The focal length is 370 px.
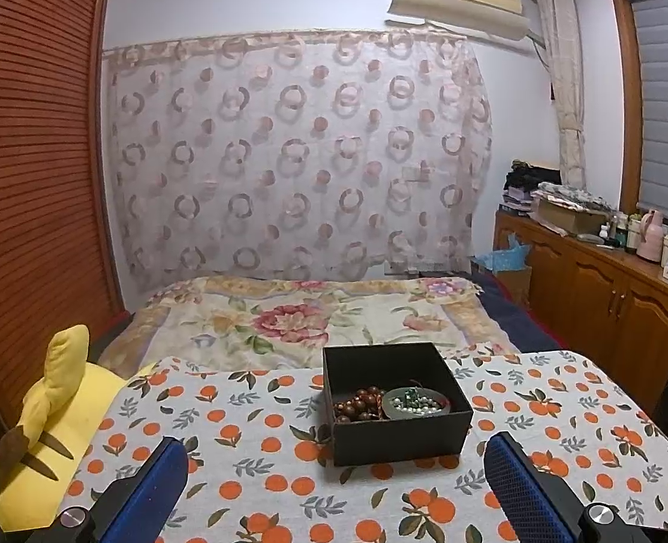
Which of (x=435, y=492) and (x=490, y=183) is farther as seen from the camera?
(x=490, y=183)

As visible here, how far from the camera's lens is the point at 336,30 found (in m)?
1.862

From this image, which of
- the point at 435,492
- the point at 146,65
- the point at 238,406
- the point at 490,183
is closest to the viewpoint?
the point at 435,492

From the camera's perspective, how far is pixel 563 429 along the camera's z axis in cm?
33.3

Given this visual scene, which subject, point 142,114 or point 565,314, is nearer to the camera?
point 565,314

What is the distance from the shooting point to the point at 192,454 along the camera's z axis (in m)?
0.311

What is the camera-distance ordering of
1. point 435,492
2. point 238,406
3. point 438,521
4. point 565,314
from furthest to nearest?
point 565,314 > point 238,406 > point 435,492 > point 438,521

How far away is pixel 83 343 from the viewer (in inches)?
20.47

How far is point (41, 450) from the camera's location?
14.82 inches

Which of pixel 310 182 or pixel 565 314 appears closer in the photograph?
pixel 565 314

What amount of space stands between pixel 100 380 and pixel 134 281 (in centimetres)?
182.6

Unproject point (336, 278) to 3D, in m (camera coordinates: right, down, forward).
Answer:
(0.013, 0.041, 2.319)

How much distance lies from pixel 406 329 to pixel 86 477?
3.428 ft

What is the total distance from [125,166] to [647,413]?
9.691 ft

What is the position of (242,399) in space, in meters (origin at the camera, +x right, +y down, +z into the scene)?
(-0.107, 0.146, 0.398)

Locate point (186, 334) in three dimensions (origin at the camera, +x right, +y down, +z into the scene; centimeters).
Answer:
(-45.8, 18.4, 107.0)

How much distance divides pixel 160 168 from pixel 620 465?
2330 mm

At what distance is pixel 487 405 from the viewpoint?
385mm

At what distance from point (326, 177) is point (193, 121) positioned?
33.98 inches

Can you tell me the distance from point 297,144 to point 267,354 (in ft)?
4.663

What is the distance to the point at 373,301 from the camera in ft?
4.563

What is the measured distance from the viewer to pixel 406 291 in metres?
1.484

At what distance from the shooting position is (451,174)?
2.164 meters
